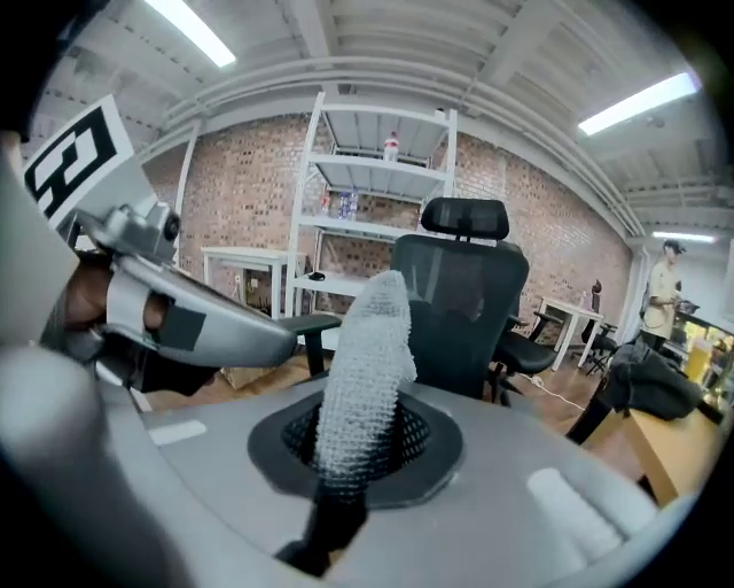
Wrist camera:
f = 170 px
Camera distance of pixel (396,191)?
1) 27.6 in
2) 56.3 in
3) 114.7 in
2)
distance from camera to the nubbly tuft seen at (368,356)?
1) 5.9 in
2) 11.8 in
3) 3.0 in
4) 1.5 in
3)
please estimate depth for pixel (436,322)
1) 36.3 in
2) 13.9 in
3) 8.6 in
4) 22.4 in
4)
For this image, determine the depth of pixel (223,392).
1) 7.0 in
2) 64.0 in
3) 14.6 in
4) 30.6 in
4)
As seen in the photo, which lies farther from the camera: pixel (268,167) or pixel (368,133)?
1) pixel (268,167)
2) pixel (368,133)
1)
Depth estimate for pixel (368,203), please.
1) 35.6 in
2) 11.5 in
3) 62.6 in
4) 20.3 in
3)
Depth reading at pixel (453,354)?
1) 37.2 in
2) 5.8 in
3) 20.1 in
4) 10.8 in
3)
